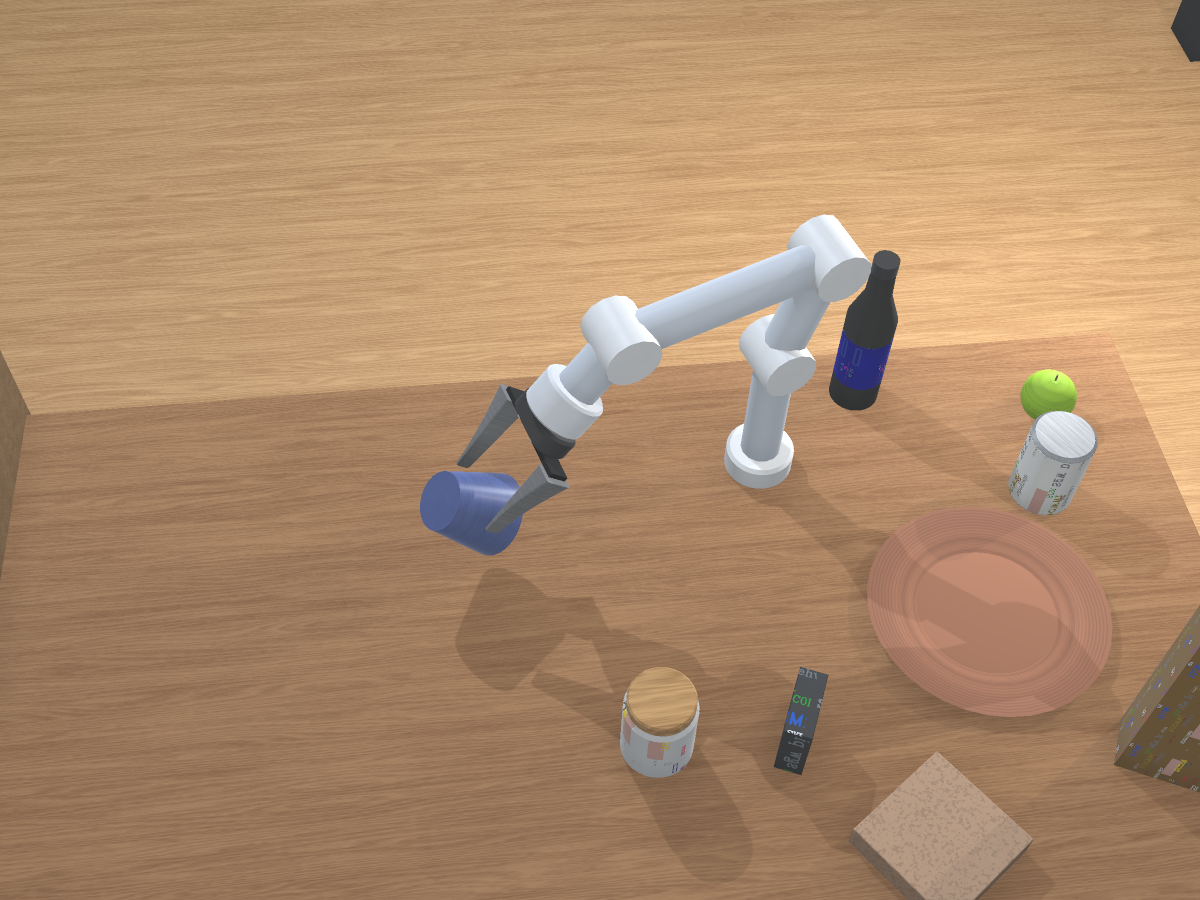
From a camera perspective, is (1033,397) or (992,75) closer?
(1033,397)

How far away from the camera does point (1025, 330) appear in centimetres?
273.8

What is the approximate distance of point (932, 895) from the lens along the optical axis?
4.438 feet

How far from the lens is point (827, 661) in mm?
1538

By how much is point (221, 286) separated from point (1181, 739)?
6.503 ft

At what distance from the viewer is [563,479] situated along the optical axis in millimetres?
1440

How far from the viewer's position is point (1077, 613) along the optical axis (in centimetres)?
157.0

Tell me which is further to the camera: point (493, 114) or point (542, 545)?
point (493, 114)

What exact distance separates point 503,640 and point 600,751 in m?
0.167

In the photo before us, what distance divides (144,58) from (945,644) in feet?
7.869

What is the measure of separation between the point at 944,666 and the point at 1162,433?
127.7cm

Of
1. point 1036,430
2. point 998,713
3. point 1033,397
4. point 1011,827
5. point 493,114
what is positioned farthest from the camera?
point 493,114

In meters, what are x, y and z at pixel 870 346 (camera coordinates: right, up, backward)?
(0.315, 0.120, -1.655)

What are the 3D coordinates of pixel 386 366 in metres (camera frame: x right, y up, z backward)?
(-0.397, 0.155, -2.648)

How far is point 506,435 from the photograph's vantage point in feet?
5.626

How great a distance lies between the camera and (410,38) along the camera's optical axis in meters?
3.238

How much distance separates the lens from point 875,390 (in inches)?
68.15

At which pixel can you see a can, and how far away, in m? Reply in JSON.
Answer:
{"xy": [1052, 462], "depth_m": 1.582}

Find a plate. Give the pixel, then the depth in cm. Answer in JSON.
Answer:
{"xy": [989, 611], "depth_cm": 157.6}
